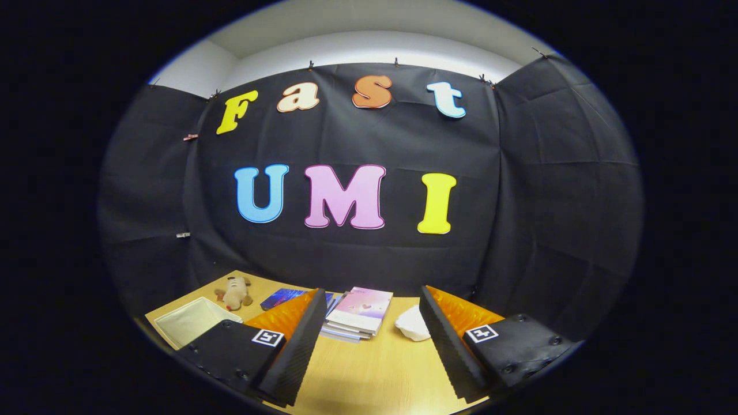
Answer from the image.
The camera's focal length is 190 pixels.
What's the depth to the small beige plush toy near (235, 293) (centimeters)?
Roughly 55.4 cm.
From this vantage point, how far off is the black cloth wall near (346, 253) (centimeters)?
About 84.4 cm from the camera.
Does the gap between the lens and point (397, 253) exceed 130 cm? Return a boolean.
false
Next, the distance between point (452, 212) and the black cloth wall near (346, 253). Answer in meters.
Roughly 0.538 m.
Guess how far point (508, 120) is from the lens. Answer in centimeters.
70.3 cm from the camera.
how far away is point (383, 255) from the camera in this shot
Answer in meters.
That's 0.846 m.
